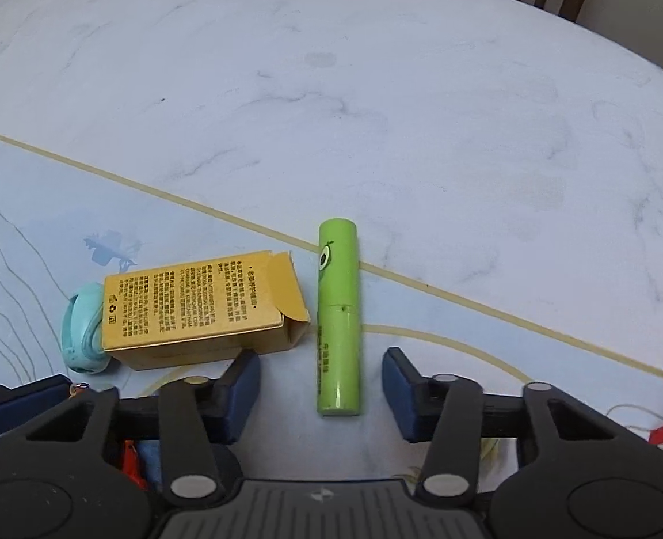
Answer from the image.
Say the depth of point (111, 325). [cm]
14.7 centimeters.

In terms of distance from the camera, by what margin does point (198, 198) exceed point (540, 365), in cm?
Estimated 4.0 centimeters.

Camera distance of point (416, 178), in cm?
Depth: 21.5 centimeters.

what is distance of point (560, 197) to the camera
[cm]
Looks like 21.0 centimeters.

